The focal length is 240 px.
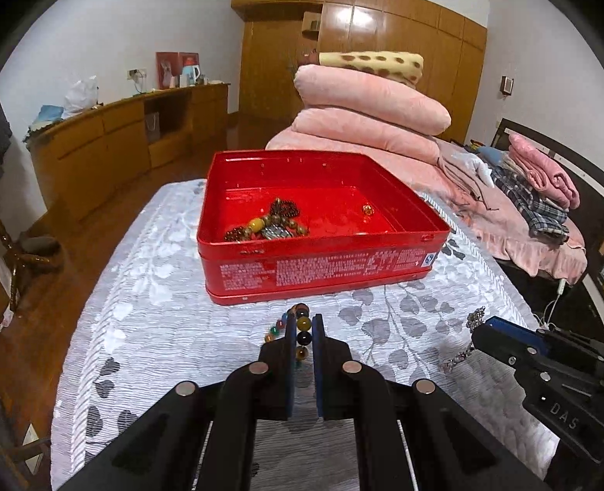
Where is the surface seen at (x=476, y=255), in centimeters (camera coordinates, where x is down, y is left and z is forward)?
(1.1, -27.6, 30.3)

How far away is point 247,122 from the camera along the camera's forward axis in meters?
3.080

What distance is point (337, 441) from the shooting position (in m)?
0.118

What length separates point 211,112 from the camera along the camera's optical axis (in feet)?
6.790

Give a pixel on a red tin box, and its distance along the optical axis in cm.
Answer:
(319, 267), 19.5 cm

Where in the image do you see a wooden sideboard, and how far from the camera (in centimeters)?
(121, 135), 109.2 centimeters

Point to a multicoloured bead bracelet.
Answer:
(302,329)

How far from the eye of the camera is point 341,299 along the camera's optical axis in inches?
8.59

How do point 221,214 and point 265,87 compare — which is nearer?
point 221,214

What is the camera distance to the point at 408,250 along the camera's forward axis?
0.698ft

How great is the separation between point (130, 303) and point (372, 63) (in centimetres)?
103.7

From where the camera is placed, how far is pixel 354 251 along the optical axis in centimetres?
19.4

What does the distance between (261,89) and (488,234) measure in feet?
12.207

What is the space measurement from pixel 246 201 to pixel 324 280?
193mm

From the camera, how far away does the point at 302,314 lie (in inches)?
5.24

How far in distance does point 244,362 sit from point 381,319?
0.126 meters

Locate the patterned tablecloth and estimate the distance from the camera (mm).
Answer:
[156, 306], 184 mm

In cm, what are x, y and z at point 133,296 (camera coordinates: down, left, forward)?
(4.7, 16.4, 18.6)

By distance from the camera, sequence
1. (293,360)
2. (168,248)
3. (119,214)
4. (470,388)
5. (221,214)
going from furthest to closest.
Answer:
(119,214)
(221,214)
(168,248)
(470,388)
(293,360)

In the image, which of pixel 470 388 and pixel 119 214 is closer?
pixel 470 388

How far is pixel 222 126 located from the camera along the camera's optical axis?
2409mm
